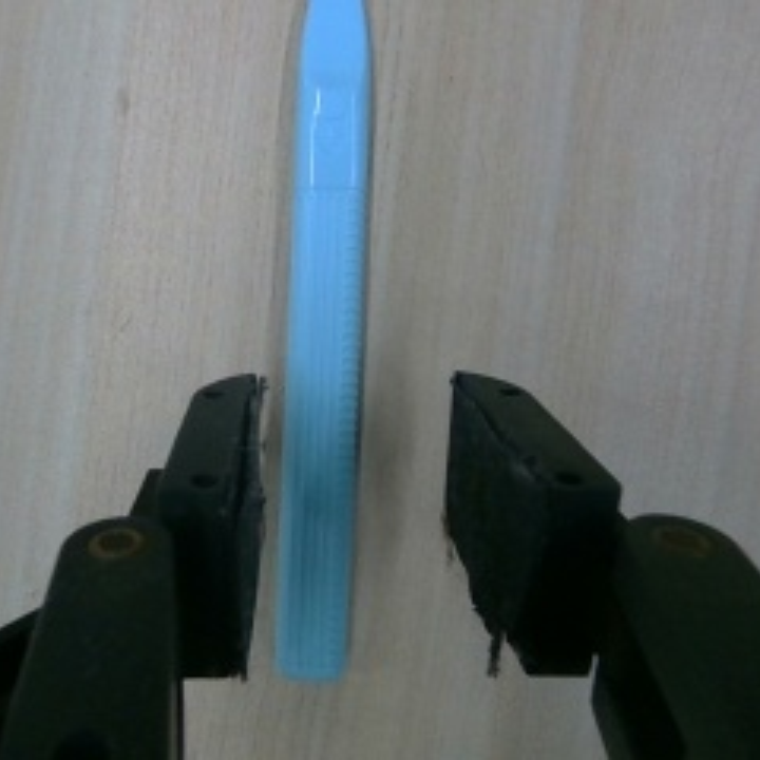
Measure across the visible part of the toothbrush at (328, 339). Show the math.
Physical span ~ 1.3 cm
Edge pixels: (290, 338), (363, 341)
Span in the image = sqrt((363 - 290)**2 + (341 - 338)**2) = 73 px
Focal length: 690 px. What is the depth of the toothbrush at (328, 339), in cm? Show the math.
Depth = focal length * physical span / span in the image = 690 * 1.3 / 73 = 12.3 cm
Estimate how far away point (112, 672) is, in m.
0.052
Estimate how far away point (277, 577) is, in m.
0.125
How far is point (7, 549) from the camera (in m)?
0.128
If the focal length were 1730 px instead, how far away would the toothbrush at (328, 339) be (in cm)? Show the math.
Depth = focal length * physical span / span in the image = 1730 * 1.3 / 73 = 30.8 cm
